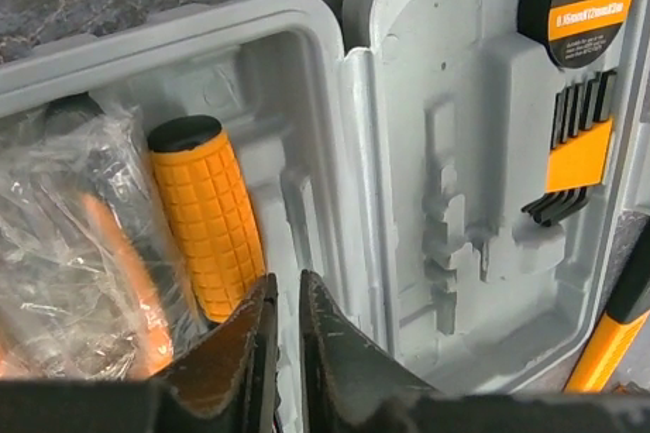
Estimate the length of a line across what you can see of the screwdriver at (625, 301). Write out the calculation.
Actual size ~ 2.3 cm
Edges: (611, 293), (647, 315)
Apparent size = sqrt((647 - 611)**2 + (315 - 293)**2) = 42 px
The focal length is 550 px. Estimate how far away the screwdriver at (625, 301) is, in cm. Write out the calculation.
Distance from the camera = focal length * actual size / apparent size = 550 * 2.3 / 42 = 30.1 cm
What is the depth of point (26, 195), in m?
0.114
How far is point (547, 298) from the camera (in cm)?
28.7
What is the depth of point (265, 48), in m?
0.145
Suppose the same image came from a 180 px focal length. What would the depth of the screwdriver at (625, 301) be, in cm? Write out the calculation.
Distance from the camera = focal length * actual size / apparent size = 180 * 2.3 / 42 = 9.9 cm
